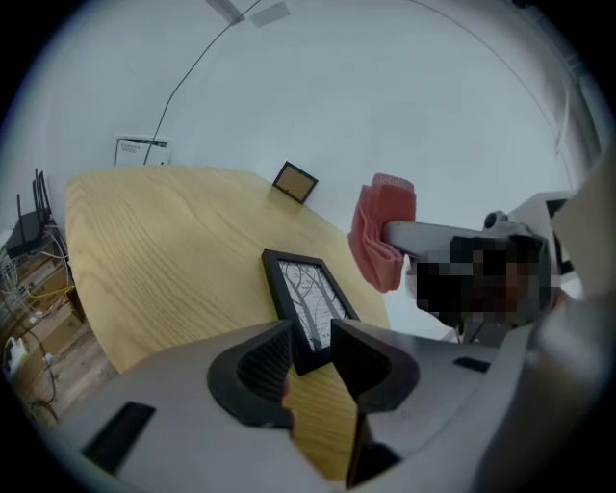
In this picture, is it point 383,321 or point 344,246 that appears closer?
point 383,321

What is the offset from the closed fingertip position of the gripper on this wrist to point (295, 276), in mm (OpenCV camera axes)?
(-26, -11, 84)

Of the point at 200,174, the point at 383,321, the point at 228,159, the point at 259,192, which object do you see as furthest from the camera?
the point at 228,159

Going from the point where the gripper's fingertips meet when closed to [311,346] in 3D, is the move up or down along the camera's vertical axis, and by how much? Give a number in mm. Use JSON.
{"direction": "down", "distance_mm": 44}

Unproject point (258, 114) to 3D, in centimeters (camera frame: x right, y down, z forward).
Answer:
(-21.4, -56.6, 47.7)

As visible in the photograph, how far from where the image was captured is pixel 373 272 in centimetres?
12.9

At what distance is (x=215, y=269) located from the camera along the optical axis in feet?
0.469

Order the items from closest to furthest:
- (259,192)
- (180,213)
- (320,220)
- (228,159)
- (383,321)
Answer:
(180,213)
(383,321)
(259,192)
(320,220)
(228,159)

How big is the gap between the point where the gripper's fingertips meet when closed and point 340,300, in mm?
104

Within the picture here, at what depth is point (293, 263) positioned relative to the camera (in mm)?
215

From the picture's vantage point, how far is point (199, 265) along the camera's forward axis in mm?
134

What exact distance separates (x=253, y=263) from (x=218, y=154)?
2.362ft

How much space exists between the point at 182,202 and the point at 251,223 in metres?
0.124

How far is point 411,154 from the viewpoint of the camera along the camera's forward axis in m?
0.408

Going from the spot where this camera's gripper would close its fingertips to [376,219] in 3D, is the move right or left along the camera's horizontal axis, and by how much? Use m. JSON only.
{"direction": "right", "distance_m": 0.054}

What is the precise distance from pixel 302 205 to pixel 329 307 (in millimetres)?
449

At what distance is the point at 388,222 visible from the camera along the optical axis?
11.8 centimetres

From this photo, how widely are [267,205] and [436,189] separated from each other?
600 mm

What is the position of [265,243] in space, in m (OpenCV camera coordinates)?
(-0.071, -0.005, 0.232)

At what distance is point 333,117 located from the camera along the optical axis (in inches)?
16.99

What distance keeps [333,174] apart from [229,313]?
0.538 m

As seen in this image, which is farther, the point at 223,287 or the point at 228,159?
the point at 228,159

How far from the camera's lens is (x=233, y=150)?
558mm

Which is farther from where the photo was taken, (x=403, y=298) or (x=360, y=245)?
(x=403, y=298)

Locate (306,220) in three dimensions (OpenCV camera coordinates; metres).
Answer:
(-0.006, -0.076, 0.436)

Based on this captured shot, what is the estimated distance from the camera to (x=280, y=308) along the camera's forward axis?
14.3cm

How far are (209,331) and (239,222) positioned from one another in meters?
0.182
